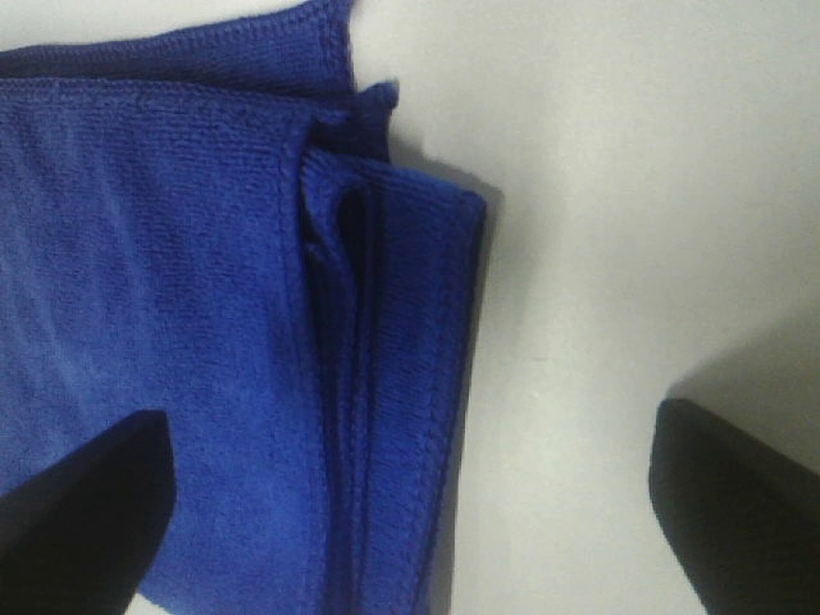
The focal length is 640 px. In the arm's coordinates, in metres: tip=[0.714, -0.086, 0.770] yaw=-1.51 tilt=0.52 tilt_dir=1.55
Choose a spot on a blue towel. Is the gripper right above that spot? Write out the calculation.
Blue towel: pixel (223, 262)
Going straight down, the gripper lands at: (445, 416)
Gap right in the image ≈ -0.052 m
Gap up in the image ≈ 0.027 m
Image right, in the arm's axes = (cos(yaw), sin(yaw)) = (cos(-1.51), sin(-1.51)) = (0.061, -0.998)
Image up, in the arm's axes = (-sin(yaw), cos(yaw)) = (0.998, 0.061)
Move = gap right * image right + gap up * image up = -0.052 * (0.061, -0.998) + 0.027 * (0.998, 0.061) = (0.024, 0.054) m
Target = tip + move = (0.714, -0.086) + (0.024, 0.054) = (0.738, -0.032) m
Length of the move = sqrt(0.024^2 + 0.054^2) = 0.059 m
Lined up (within 0.02 m)? 0.059 >= 0.02, so no
